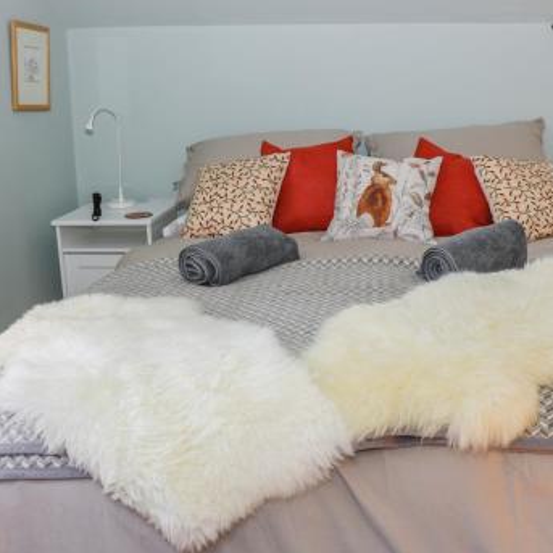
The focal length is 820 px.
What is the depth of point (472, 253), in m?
2.35
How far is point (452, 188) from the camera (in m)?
2.99
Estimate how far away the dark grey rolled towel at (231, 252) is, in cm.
236.1
